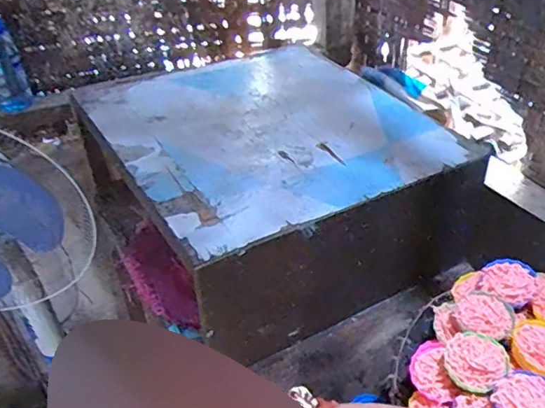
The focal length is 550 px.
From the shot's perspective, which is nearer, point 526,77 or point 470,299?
point 470,299

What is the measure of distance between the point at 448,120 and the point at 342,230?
26.42 inches

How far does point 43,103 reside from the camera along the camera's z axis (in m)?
1.210

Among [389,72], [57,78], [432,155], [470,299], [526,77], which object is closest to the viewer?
[470,299]

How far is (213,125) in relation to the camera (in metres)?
0.974

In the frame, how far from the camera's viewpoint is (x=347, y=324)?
3.000 ft

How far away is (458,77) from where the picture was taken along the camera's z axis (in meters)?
1.454

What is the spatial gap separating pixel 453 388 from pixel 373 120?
587 millimetres

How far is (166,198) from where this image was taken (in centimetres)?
81.6

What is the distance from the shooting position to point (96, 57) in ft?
4.340

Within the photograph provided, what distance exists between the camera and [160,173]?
0.866 m

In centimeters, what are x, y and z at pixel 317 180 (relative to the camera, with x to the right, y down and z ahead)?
(7.1, -3.7, 85.6)

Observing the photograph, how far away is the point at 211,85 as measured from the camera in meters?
1.148

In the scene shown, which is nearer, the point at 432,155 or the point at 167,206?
the point at 167,206

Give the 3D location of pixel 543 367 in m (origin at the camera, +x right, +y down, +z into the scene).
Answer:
(0.263, 0.158, 0.504)

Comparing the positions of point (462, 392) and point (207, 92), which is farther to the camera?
point (207, 92)

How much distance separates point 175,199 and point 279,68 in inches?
20.94

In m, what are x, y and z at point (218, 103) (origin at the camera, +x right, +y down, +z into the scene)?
(-0.102, -0.192, 1.076)

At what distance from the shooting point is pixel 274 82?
1.142 m

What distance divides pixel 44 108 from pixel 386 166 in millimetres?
759

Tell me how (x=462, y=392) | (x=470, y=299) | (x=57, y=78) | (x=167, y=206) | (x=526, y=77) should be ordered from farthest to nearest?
(x=57, y=78) → (x=526, y=77) → (x=167, y=206) → (x=470, y=299) → (x=462, y=392)

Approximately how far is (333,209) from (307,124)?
27.5 cm

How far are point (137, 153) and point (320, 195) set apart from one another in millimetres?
308
